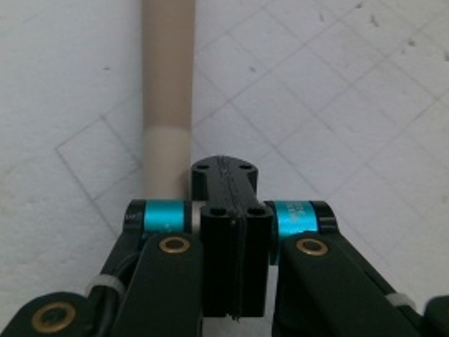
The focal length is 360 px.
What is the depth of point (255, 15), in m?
0.144
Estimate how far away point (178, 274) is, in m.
0.062
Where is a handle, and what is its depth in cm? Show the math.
Location: (166, 72)
Endpoints: (143, 85), (191, 85)
Size in the image = 191 - 143 = 48 px
Real size ≈ 1.7 cm
Distance = focal length × real size / size in the image = 360 × 1.7 / 48 = 12.8 cm
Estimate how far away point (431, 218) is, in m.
0.113
